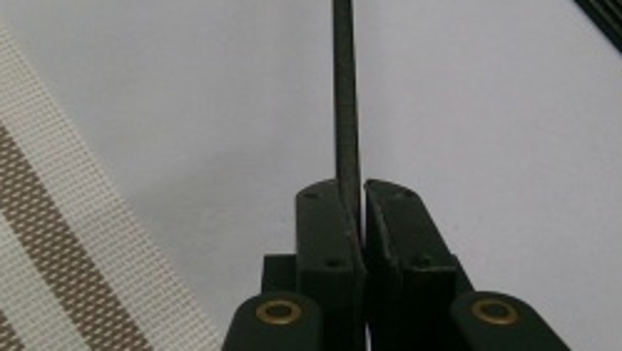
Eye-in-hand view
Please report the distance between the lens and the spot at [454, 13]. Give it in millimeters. 188
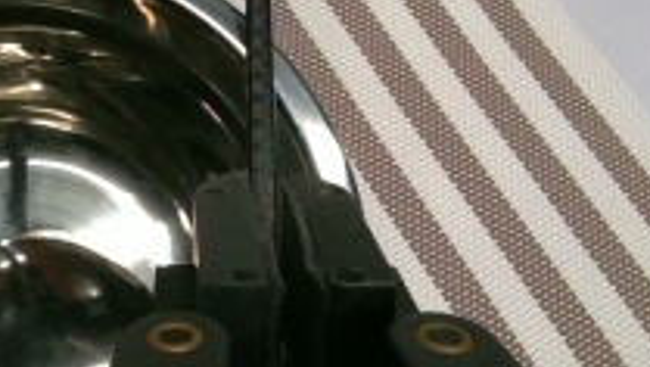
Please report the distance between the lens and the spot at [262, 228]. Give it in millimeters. 93
